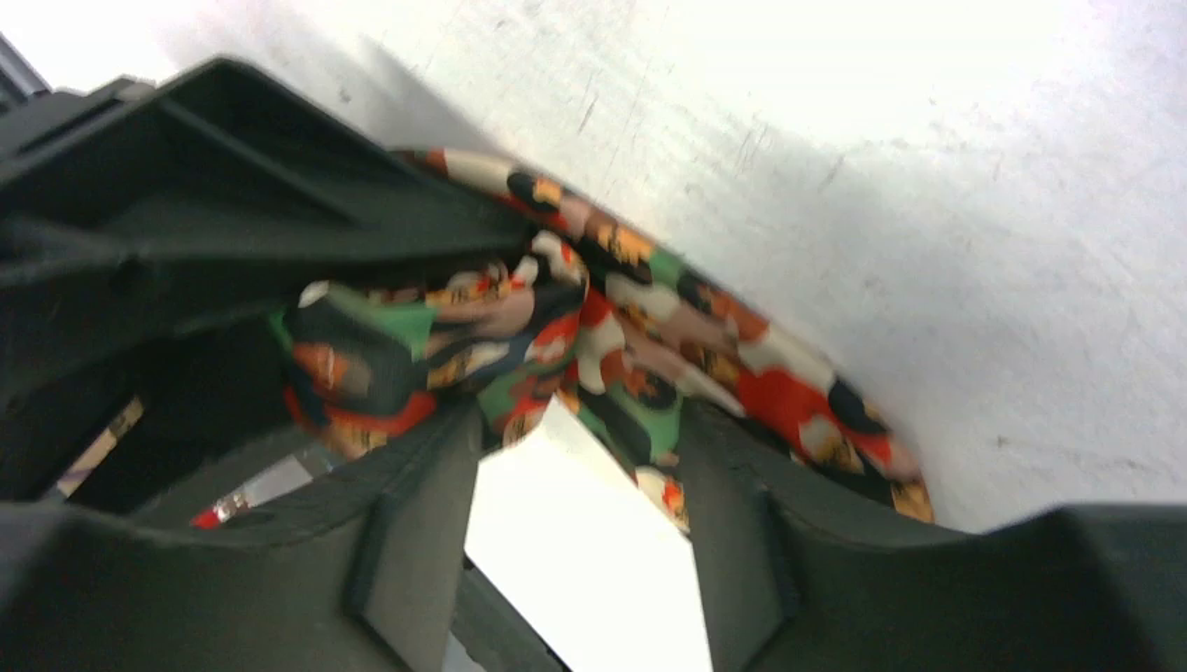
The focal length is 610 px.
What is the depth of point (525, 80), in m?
0.137
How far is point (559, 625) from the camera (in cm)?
30.8
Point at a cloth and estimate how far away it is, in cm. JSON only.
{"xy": [587, 322], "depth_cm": 15.4}
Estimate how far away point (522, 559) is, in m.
0.292
